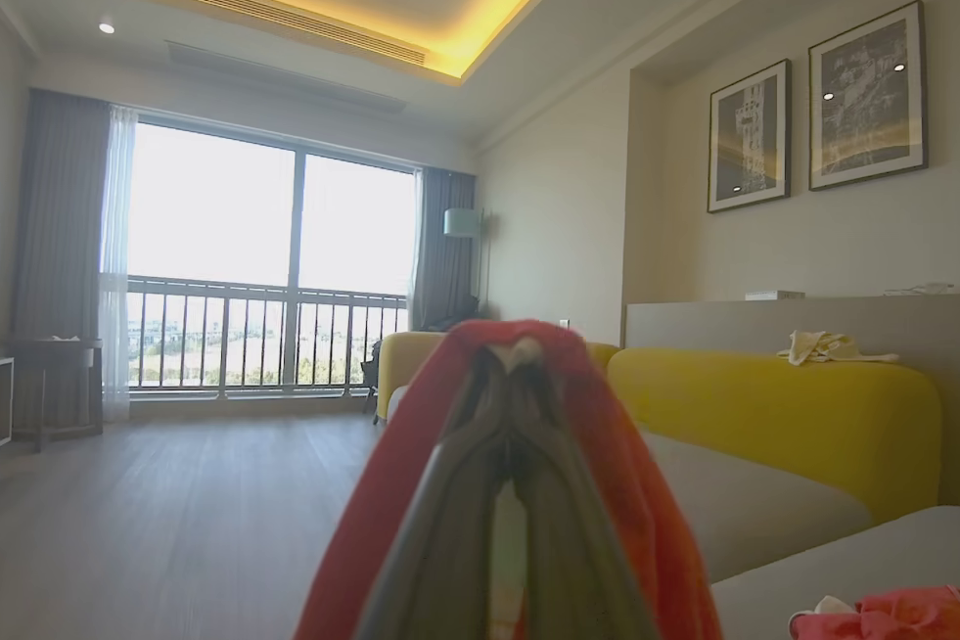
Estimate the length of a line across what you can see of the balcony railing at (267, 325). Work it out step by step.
Physical span ~ 70.6 cm
Opposite edges: (264, 391), (269, 287)
Apparent span = sqrt((269 - 264)**2 + (391 - 287)**2) = 104 px
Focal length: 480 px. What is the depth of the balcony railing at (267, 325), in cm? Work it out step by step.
Depth = focal length * physical span / apparent span = 480 * 70.6 / 104 = 325.8 cm
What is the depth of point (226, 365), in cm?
314.4
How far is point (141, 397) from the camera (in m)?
2.89
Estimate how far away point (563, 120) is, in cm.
307.1
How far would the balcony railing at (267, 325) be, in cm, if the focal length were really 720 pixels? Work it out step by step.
Depth = focal length * physical span / apparent span = 720 * 70.6 / 104 = 488.8 cm
